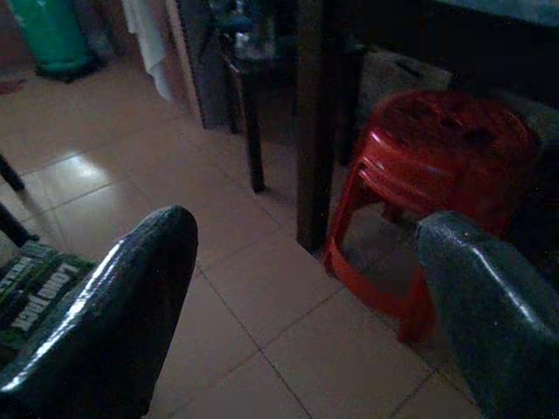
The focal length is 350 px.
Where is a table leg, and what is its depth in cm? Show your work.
Position in the image: (314, 122)
Endpoints: (297, 126), (335, 126)
Size in pixels = 335 - 297 = 38 px
Actual size ≈ 7.8 cm
Distance from the camera = focal length · actual size / size in pixels = 350 · 7.8 / 38 = 71.8 cm
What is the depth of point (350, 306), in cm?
86.2
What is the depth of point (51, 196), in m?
1.15
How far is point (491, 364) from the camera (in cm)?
6.9
